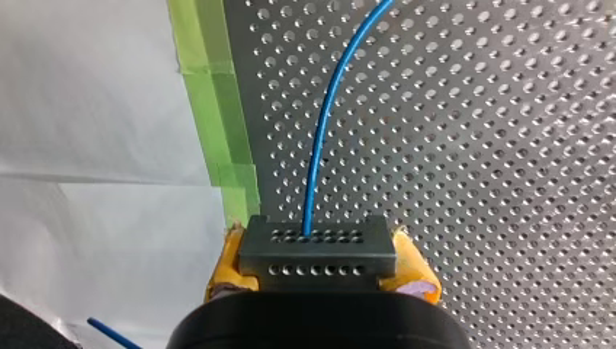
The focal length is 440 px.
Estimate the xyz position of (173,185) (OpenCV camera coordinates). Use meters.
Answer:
(-0.147, -0.001, 0.471)

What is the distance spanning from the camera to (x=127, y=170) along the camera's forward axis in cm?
47.3

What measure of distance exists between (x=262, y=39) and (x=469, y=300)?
349 millimetres

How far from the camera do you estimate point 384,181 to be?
1.418 feet

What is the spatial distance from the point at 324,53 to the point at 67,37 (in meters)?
0.243

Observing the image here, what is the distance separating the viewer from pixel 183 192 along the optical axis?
47.4cm

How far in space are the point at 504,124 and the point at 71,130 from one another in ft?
1.404

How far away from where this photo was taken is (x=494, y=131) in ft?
1.286

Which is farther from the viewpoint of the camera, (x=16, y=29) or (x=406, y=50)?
(x=16, y=29)

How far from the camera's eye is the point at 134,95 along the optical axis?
428 mm

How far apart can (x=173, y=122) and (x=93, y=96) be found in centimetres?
8.3

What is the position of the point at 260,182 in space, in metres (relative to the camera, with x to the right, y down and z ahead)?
(-0.051, -0.004, 0.453)

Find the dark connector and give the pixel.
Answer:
[317, 255]

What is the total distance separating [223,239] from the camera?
1.626 ft

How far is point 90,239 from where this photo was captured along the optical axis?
536mm

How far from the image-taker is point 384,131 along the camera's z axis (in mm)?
407

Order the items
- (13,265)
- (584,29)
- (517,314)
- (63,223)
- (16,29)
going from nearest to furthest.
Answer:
(584,29) → (16,29) → (517,314) → (63,223) → (13,265)

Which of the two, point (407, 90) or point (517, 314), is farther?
point (517, 314)
